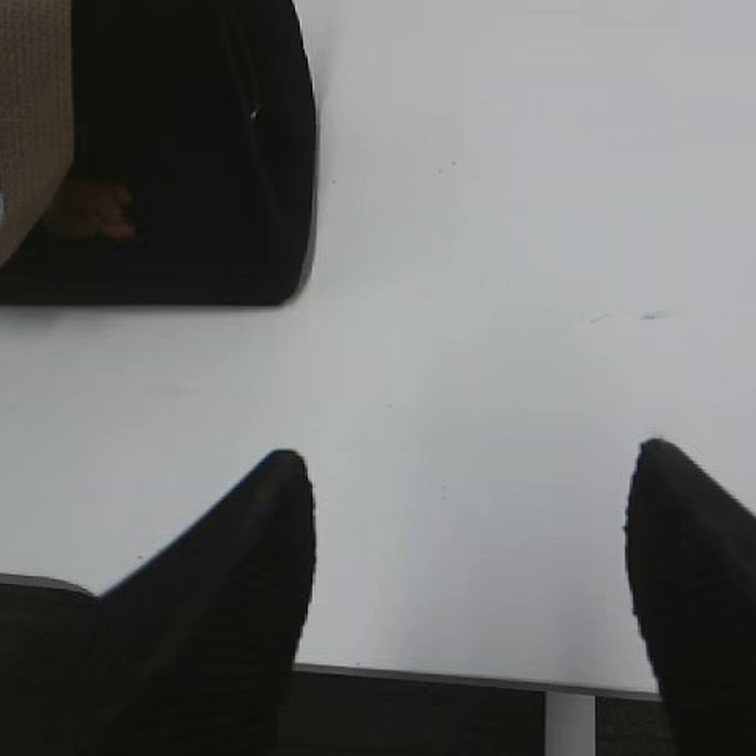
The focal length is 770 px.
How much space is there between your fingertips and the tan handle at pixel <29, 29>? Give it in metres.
Approx. 0.263 metres
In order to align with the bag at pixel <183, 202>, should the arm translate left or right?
Left
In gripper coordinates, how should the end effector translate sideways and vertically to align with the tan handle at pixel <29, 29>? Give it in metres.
Left 0.154 metres, up 0.062 metres
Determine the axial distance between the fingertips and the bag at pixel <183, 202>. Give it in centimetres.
Approx. 24.8 centimetres
